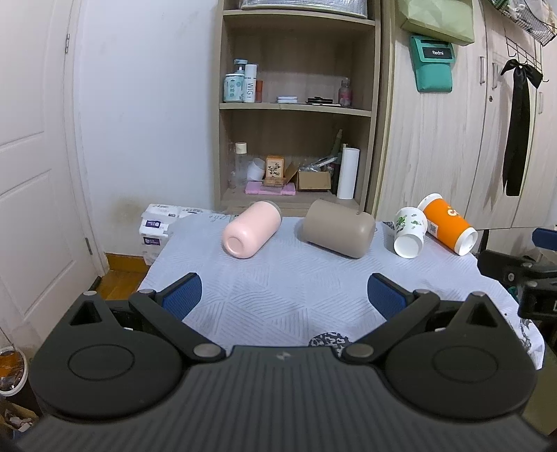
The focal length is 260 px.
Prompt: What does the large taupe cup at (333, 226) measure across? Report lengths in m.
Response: 0.073

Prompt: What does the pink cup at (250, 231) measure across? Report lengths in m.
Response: 0.059

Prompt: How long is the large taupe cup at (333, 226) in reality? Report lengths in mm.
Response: 112

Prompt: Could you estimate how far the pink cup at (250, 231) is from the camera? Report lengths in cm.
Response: 37.8

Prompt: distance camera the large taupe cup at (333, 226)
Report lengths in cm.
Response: 39.9

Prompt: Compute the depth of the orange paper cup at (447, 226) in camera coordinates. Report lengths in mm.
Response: 441

